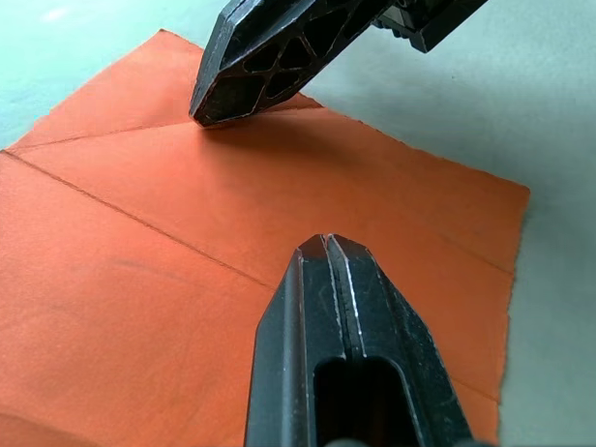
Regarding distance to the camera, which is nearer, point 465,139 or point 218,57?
point 218,57

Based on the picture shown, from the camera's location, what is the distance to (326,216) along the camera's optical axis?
107 millimetres

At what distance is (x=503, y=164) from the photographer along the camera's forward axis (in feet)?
0.424

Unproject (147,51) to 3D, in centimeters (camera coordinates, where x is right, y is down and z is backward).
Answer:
(-5.6, -6.4, -14.0)

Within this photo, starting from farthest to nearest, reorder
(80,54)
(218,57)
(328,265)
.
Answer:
(80,54) → (218,57) → (328,265)

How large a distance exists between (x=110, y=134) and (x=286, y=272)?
2.95 inches

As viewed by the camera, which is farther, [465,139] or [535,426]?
[465,139]

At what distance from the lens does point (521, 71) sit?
0.166 meters

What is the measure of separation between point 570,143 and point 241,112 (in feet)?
0.397

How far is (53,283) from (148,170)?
0.127ft

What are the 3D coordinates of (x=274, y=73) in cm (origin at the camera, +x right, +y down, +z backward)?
(-0.7, -4.2, -10.5)

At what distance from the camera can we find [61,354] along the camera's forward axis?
0.078 meters

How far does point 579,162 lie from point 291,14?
0.368 feet

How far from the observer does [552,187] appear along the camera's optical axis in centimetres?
12.4

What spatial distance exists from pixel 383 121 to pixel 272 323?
94 mm

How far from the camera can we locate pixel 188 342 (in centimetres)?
8.3

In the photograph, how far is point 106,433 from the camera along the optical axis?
0.226 feet

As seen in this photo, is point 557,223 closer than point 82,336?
No

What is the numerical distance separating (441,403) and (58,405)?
70 mm

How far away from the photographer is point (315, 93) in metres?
0.139

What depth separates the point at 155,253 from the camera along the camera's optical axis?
0.308 feet

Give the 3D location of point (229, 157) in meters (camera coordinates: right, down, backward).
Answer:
(-0.021, -0.020, -0.117)

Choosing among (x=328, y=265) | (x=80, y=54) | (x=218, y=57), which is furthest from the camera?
(x=80, y=54)
